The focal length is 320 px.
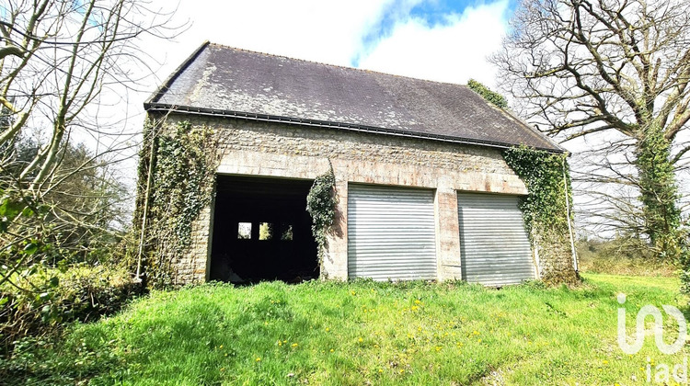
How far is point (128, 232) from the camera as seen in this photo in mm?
6402

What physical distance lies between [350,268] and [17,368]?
19.7 ft

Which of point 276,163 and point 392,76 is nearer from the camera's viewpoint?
point 276,163

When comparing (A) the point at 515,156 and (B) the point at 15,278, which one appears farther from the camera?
(A) the point at 515,156

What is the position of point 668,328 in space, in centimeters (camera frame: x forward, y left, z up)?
(557, -558, -234)

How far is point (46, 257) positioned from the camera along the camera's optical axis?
303 centimetres

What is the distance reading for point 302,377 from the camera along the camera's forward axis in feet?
11.6

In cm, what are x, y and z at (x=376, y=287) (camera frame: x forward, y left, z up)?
(777, -76, -227)

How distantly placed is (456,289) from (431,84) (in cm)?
911

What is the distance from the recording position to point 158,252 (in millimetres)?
7176

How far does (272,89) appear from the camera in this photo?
9.66 metres

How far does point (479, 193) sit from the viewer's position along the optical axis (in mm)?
9719

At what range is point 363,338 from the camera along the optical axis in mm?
4539

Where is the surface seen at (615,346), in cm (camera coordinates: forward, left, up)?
(473, -398, -226)

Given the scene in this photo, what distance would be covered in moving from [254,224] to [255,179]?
998 centimetres

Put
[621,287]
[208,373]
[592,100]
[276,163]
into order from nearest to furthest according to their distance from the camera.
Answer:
[208,373]
[276,163]
[621,287]
[592,100]

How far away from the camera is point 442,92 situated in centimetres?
1330

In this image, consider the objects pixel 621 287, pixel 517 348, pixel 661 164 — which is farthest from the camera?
pixel 661 164

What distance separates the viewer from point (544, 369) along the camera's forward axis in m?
3.90

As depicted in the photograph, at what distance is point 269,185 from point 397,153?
400cm

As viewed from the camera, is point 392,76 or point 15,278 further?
point 392,76

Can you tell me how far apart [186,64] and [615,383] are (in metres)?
11.7

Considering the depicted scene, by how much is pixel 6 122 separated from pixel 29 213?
3248 mm
